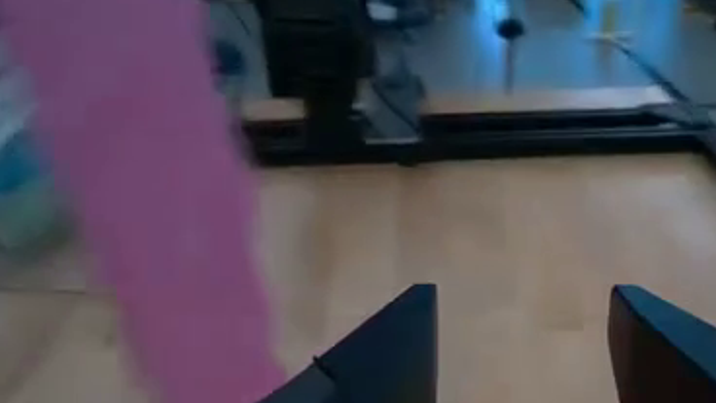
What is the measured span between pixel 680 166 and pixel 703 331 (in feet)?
1.80

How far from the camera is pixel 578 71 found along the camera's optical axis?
10.432ft

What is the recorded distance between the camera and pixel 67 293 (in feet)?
1.57

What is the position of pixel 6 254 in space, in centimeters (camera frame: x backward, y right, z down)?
(-50.1, -25.0, 3.8)

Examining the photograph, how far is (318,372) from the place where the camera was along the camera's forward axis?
2.91 inches

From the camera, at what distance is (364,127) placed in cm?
62.7

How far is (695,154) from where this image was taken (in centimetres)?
57.6

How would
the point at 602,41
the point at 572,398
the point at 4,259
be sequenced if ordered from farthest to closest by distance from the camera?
1. the point at 602,41
2. the point at 4,259
3. the point at 572,398

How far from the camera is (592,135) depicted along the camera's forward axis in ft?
1.96

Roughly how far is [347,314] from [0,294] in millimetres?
247

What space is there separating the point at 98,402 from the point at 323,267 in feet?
0.54

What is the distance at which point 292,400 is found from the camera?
6.7cm

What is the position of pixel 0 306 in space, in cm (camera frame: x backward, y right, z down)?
(-47.4, -24.0, 7.2)

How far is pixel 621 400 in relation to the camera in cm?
9.2

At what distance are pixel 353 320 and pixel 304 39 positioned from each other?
0.27 m

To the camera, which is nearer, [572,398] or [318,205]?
[572,398]

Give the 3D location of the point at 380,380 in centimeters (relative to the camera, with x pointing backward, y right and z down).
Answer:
(-7.0, 0.3, 2.0)

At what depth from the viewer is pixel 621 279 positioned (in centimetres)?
42.7

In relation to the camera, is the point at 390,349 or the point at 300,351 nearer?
the point at 390,349

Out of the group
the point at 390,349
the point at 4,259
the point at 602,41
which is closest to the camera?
the point at 390,349

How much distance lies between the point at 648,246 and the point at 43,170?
0.47 m

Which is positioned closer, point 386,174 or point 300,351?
point 300,351

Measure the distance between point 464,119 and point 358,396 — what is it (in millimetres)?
607
